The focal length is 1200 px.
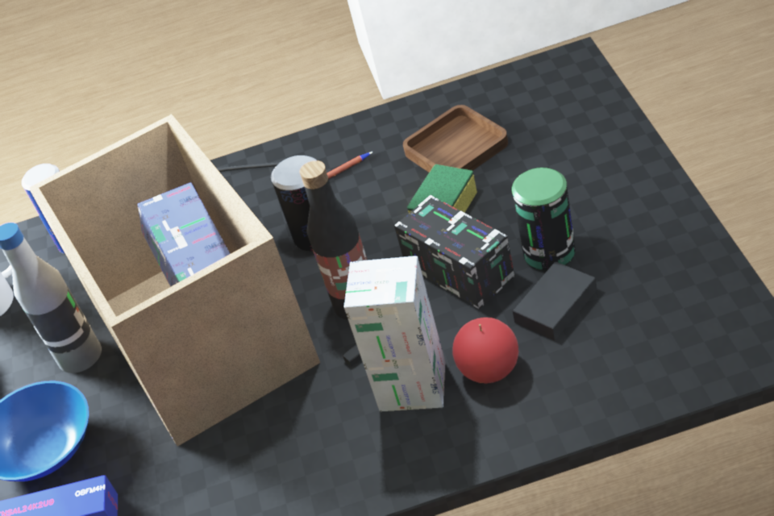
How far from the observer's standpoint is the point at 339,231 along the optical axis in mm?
1423

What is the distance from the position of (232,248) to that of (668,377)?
0.591 metres

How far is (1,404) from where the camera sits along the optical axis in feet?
4.894

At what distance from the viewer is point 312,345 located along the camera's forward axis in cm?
146.0

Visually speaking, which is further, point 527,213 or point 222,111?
point 222,111

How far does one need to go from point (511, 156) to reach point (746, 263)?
375mm

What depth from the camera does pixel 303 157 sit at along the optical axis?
1.577 m

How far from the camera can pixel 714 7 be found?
292.8 centimetres

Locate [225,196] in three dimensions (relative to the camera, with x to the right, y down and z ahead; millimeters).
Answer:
(-191, -73, 1417)

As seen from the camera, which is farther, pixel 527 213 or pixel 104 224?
pixel 104 224

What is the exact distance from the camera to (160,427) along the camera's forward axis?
146.4cm

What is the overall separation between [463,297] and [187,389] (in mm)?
361

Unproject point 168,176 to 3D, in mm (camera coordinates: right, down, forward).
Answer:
(-286, -106, 1575)

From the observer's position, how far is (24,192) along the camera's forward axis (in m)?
2.973

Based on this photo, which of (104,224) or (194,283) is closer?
(194,283)

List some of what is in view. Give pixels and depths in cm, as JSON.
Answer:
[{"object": "box", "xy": [456, 251], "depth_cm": 146.6}, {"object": "bottle", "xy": [330, 234], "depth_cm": 142.2}]

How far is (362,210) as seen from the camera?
1.666 metres

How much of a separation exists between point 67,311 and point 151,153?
22.7 centimetres
